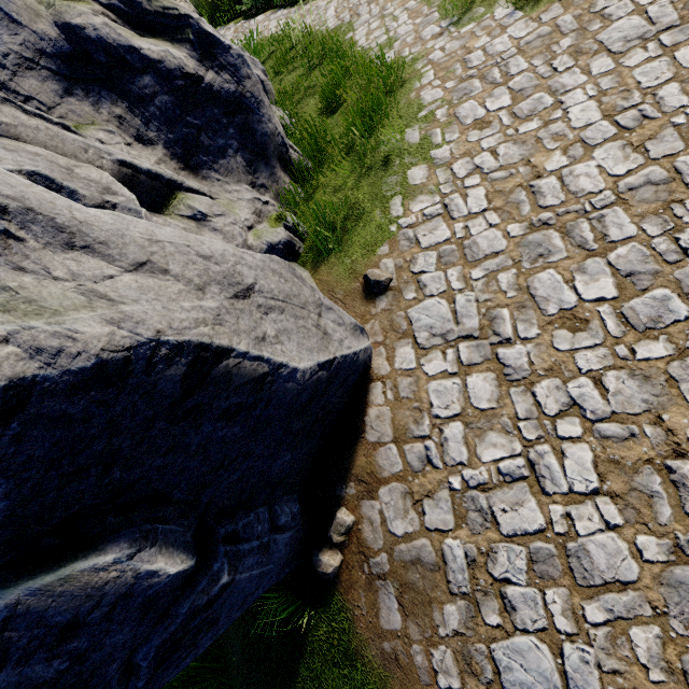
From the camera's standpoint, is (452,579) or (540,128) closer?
(452,579)

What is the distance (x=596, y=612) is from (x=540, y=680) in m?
0.64

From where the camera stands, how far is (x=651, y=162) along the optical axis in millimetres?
3184

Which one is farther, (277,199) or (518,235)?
(277,199)

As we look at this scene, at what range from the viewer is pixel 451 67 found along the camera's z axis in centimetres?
500

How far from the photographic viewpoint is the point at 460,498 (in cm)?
294

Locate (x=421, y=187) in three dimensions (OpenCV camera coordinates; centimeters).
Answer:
(94, -190, 419)

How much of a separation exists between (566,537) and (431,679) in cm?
157

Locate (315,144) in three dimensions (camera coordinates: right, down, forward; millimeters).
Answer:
(-430, -3007, 5188)

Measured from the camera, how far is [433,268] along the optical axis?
146 inches

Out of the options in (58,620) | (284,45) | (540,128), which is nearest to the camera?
(58,620)

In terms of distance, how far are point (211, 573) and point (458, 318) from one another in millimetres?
2886

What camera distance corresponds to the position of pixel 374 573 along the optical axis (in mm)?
3076

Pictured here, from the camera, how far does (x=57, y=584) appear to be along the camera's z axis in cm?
151

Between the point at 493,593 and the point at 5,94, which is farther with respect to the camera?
the point at 5,94

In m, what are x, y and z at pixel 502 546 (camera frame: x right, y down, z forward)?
(1.25, 1.60, 2.74)

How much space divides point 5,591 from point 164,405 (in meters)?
0.93

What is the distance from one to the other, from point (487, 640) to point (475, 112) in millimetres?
5508

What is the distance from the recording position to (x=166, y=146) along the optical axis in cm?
373

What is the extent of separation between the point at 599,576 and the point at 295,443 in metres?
2.37

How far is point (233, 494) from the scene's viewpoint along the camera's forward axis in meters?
2.39

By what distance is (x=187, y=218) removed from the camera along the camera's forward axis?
358 cm

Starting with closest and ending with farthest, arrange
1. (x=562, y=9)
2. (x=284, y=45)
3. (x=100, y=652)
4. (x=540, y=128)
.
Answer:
1. (x=100, y=652)
2. (x=540, y=128)
3. (x=562, y=9)
4. (x=284, y=45)
